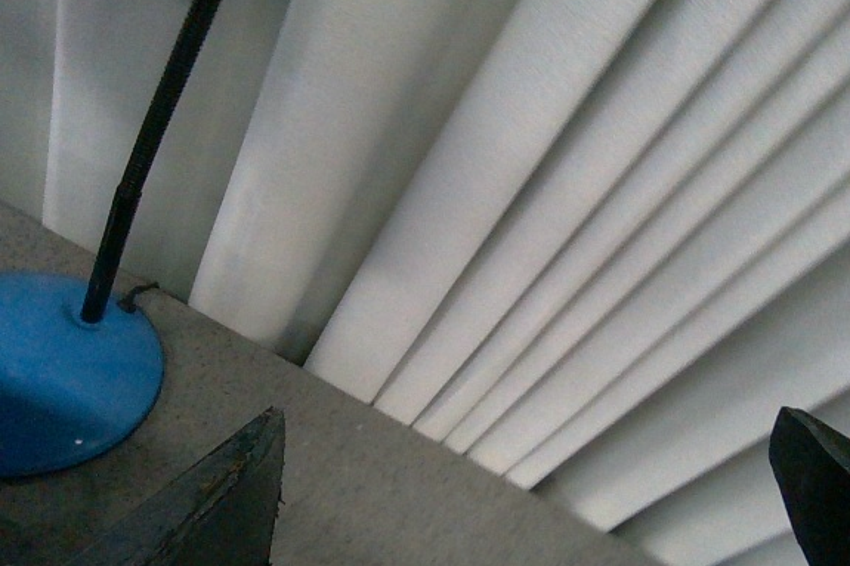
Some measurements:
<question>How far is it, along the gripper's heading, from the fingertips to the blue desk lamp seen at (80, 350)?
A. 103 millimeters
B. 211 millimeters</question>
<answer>B.</answer>
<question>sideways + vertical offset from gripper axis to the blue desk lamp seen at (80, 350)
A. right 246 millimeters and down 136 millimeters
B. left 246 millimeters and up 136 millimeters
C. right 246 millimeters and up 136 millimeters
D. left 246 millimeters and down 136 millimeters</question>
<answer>D.</answer>
